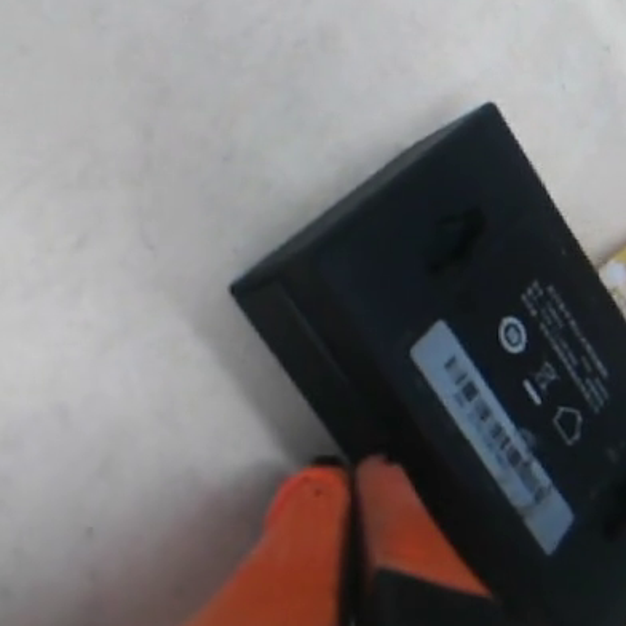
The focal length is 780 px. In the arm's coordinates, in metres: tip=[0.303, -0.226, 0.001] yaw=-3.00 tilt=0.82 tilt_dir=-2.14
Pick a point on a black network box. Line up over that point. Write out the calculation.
Black network box: pixel (481, 358)
Spot straight below the gripper: (360, 514)
Gap right in the image ≈ 0.007 m
Gap up in the image ≈ 0.022 m
Image right, in the arm's axes = (cos(yaw), sin(yaw)) = (cos(-3.00), sin(-3.00)) = (-0.990, -0.141)
Image up, in the arm's axes = (-sin(yaw), cos(yaw)) = (0.141, -0.990)
Move = gap right * image right + gap up * image up = 0.007 * (-0.990, -0.141) + 0.022 * (0.141, -0.990) = (-0.004, -0.023) m
New position = tip + move = (0.303, -0.226) + (-0.004, -0.023) = (0.299, -0.249) m
Length of the move = sqrt((-0.004)^2 + (-0.023)^2) = 0.023 m
Lined up before the move (within 0.02 m)? 0.023 >= 0.02, so no
